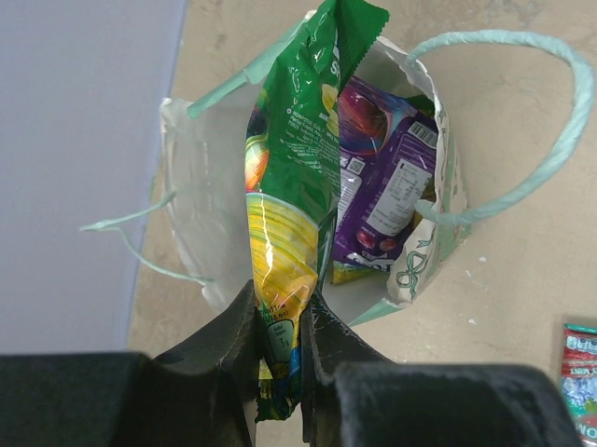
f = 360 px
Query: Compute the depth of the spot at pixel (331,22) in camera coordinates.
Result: 135 mm
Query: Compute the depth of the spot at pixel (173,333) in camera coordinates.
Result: 550 mm
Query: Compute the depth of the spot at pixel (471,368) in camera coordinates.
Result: 34 mm
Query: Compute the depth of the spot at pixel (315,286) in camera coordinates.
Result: 122 mm
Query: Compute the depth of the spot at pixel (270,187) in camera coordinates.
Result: 117 mm
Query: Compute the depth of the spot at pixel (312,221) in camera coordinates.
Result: 119 mm
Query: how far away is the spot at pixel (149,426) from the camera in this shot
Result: 38 mm
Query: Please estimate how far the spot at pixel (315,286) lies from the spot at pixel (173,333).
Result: 495 mm
